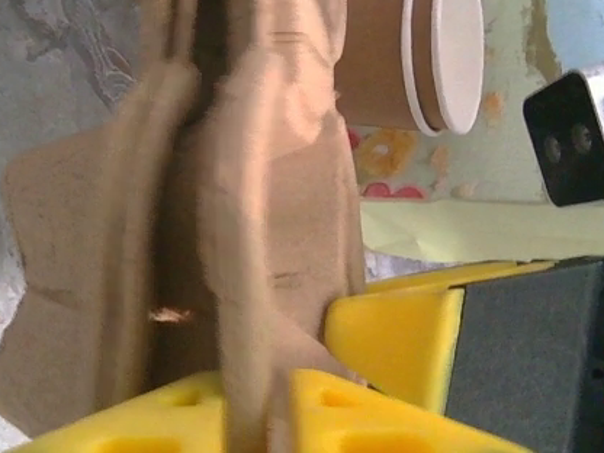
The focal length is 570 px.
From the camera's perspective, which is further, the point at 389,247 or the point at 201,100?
the point at 389,247

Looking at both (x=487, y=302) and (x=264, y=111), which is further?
(x=487, y=302)

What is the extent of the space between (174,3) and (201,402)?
59 mm

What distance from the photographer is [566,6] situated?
35.1cm

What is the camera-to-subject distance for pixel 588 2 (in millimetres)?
346

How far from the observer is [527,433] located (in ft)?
0.463

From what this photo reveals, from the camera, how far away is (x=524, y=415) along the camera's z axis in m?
0.141

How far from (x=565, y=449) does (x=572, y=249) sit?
197mm

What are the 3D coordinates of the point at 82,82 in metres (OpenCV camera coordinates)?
(-0.082, -0.054, 0.204)

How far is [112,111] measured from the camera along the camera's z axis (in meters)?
0.218

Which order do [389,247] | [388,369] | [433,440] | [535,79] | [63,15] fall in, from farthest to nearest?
[389,247], [535,79], [63,15], [388,369], [433,440]

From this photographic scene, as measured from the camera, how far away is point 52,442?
0.067 m

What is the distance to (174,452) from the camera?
6.8cm

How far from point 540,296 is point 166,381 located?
9.5cm

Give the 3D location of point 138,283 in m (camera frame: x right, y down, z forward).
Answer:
(-0.026, 0.009, 0.088)

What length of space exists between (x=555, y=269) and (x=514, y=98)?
22.4cm

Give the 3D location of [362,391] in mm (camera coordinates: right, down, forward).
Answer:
(8, 23, 83)

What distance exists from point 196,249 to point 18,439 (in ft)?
0.493

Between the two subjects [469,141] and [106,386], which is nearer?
[106,386]

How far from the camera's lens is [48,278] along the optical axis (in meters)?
0.107

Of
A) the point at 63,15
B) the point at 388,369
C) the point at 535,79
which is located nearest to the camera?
the point at 388,369

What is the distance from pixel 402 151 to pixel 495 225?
0.072 metres

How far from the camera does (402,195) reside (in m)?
0.355
